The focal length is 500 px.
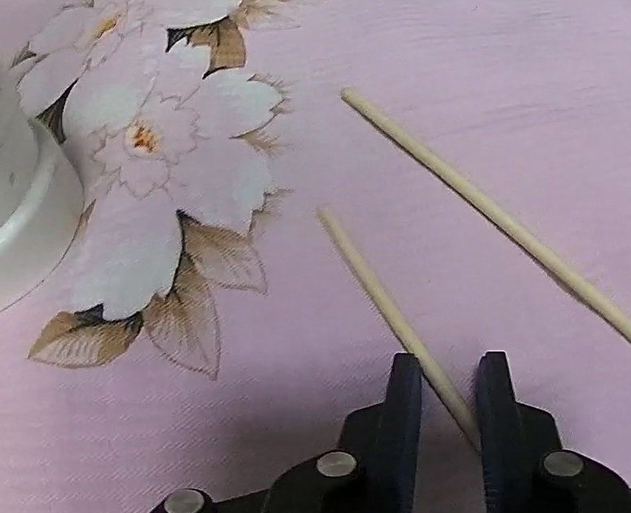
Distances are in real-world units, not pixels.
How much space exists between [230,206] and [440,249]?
0.062 metres

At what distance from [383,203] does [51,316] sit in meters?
0.103

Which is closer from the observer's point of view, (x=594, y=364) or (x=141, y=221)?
(x=594, y=364)

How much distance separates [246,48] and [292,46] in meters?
0.018

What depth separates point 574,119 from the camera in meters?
0.158

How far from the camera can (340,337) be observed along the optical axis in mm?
126

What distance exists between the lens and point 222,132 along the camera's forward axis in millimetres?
156

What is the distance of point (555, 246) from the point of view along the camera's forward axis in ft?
0.443

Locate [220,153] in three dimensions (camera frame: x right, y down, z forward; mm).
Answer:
(-31, -32, 152)

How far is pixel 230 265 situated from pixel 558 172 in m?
0.108

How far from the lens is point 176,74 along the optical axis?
166 mm

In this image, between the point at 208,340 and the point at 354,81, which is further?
the point at 354,81

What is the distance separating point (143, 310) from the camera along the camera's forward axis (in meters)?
0.126

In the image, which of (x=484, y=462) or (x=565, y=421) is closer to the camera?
(x=484, y=462)

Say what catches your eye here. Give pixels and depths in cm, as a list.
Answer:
- shorter-looking chopstick (388, 305): 12.9 cm
- pink flowered tablecloth (521, 21): 18.4 cm

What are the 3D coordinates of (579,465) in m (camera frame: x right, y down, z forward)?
(0.043, 0.037, 0.070)

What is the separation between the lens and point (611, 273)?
0.130 metres

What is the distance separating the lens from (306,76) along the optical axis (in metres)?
0.169
